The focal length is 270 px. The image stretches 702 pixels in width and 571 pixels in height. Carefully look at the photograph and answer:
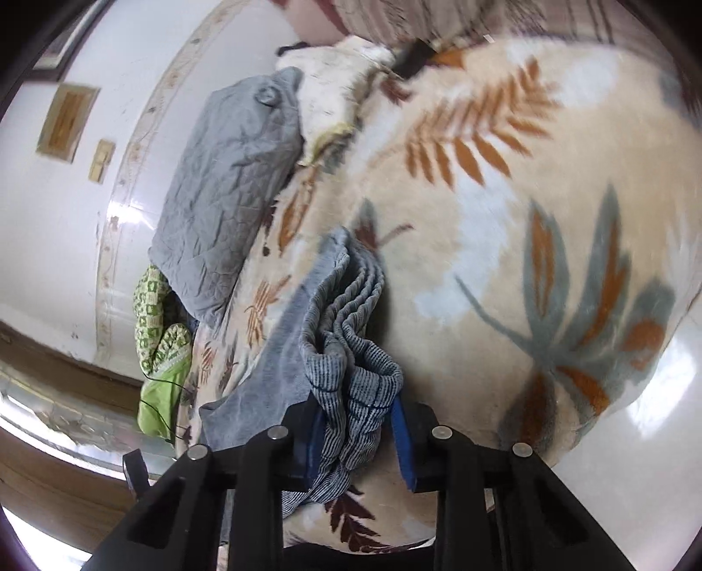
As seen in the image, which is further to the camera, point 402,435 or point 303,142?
point 303,142

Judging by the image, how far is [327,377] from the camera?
0.357 ft

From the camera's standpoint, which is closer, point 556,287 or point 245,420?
point 556,287

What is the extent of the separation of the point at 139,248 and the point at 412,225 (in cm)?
113.9

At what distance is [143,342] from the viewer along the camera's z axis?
2.234ft

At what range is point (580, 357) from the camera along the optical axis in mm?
86

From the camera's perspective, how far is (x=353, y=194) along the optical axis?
26.6 cm

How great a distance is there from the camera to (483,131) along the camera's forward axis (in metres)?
0.145

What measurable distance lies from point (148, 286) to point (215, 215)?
43.9 cm

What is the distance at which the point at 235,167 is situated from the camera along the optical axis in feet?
1.434

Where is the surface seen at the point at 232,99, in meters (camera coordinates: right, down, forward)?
(-0.285, -0.490, 0.436)

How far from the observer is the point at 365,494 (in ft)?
0.492

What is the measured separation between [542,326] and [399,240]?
117 mm

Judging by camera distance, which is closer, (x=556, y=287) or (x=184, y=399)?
(x=556, y=287)

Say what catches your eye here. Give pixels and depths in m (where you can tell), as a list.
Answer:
- white floor (635, 504)
- pants (346, 343): 0.140 m

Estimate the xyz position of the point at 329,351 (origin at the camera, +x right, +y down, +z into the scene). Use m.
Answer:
(-0.012, 0.020, 0.129)

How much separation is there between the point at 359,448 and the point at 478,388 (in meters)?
0.068

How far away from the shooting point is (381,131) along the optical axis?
0.269 meters
